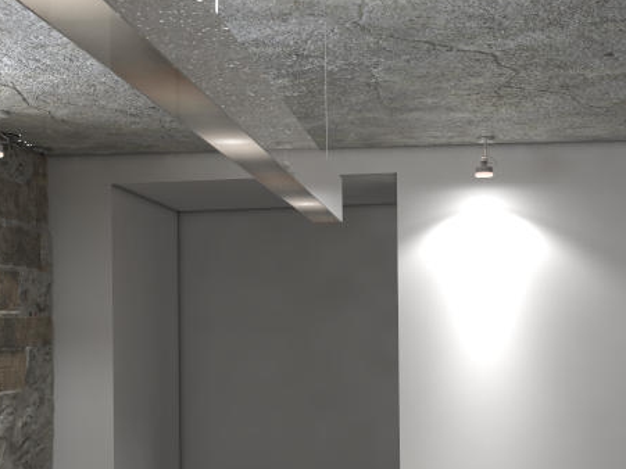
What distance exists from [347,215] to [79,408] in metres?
2.02

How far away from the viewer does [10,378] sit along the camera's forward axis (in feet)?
16.5

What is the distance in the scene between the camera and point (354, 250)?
22.4 feet

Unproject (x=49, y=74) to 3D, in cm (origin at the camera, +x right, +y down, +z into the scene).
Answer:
(-82, -49, 386)

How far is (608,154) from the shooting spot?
17.6 feet

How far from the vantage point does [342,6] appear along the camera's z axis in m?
3.09

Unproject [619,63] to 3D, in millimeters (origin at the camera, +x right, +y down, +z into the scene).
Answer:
(930, -518, 3775)

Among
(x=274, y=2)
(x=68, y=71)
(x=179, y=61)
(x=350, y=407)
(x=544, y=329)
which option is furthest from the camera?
(x=350, y=407)

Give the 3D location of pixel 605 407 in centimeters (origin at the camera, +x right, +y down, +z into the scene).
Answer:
(127, 75, 529)

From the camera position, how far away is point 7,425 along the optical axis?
16.3 ft

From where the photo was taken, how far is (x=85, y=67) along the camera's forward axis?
3762 mm

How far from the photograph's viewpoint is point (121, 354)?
5693 mm

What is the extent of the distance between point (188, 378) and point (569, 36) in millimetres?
3969

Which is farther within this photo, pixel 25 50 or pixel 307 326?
pixel 307 326

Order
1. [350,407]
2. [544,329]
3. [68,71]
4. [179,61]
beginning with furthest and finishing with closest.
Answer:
[350,407], [544,329], [68,71], [179,61]

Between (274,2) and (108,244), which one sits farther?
(108,244)

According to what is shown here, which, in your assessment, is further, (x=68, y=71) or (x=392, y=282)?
(x=392, y=282)

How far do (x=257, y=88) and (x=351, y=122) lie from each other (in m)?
3.06

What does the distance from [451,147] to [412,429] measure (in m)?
1.25

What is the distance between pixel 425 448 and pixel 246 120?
3.86 m

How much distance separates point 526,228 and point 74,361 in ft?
6.93

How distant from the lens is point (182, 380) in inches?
271

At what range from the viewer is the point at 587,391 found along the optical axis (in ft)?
17.4
